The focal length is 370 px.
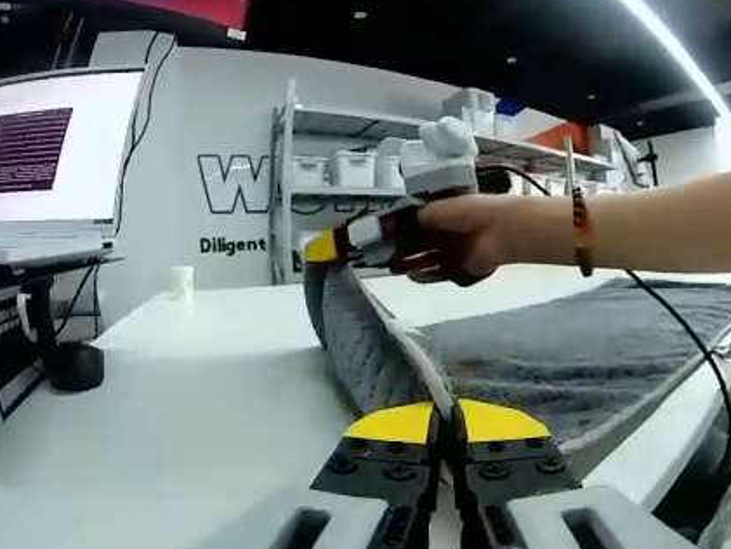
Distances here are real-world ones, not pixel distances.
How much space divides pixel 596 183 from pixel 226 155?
407.6 centimetres

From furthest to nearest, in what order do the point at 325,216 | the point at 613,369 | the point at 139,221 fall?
the point at 325,216 → the point at 139,221 → the point at 613,369

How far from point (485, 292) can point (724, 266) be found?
23.80 inches

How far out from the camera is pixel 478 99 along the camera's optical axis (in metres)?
2.882

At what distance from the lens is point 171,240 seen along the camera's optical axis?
8.052ft

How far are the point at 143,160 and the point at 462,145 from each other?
2.737 metres

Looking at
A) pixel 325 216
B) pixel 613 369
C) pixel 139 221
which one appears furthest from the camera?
pixel 325 216

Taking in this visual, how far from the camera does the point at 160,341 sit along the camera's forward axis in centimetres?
45.9

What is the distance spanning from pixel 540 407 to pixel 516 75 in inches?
157.25

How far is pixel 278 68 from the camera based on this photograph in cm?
274.7

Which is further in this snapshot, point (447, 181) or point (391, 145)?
point (391, 145)

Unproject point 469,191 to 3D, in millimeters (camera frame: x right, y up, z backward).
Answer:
(93, 74, -315)

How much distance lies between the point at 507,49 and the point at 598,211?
138.23 inches

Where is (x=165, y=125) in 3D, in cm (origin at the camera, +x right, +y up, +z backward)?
(-158.4, 105.2, -234.6)

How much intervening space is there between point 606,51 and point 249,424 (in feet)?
13.456

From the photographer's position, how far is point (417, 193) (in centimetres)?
32.8

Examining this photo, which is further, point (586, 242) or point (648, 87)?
point (648, 87)

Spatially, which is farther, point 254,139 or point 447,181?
point 254,139

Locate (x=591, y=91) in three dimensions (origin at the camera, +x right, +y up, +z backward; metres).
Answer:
(2.609, 2.181, -3.360)

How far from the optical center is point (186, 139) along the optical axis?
245.3 centimetres

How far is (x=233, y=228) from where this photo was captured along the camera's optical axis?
269.4 cm

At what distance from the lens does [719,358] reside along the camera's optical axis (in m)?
0.203

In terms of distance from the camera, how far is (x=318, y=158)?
8.150 ft
